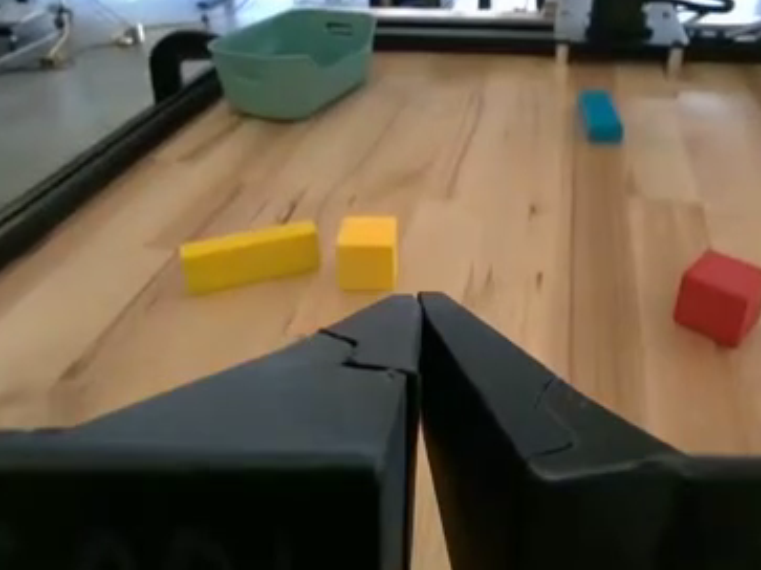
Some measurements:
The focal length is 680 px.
Q: If I draw an arrow from the gripper to the yellow block at 233,260, does it point right or left?
A: left
Q: Always grabbing the leftmost remaining item in view, which of the yellow block at 233,260 or the red cube at 724,290 gets picked second?
A: the red cube
Q: Between the yellow cube at 370,233 and the red cube at 724,290, which has the larger pixel column number, counting from the image's left edge: the red cube at 724,290 or the yellow cube at 370,233?
A: the red cube
